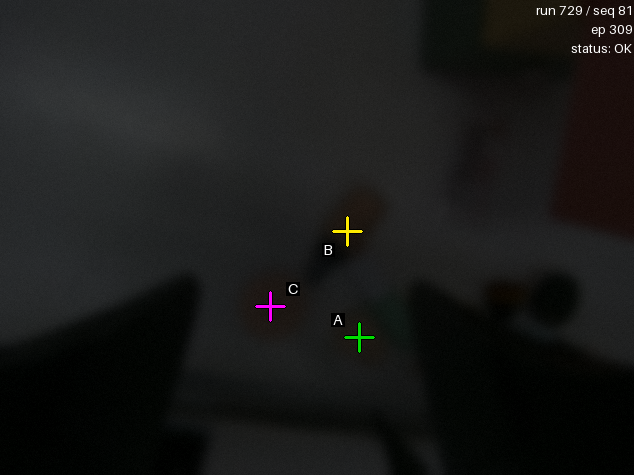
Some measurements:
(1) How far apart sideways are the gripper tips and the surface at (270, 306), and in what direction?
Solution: Left: 1.4 in
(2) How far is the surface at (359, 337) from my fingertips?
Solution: ~9.0 in
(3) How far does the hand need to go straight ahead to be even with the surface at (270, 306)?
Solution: ~3.5 in
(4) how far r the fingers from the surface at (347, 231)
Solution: ~6.9 in
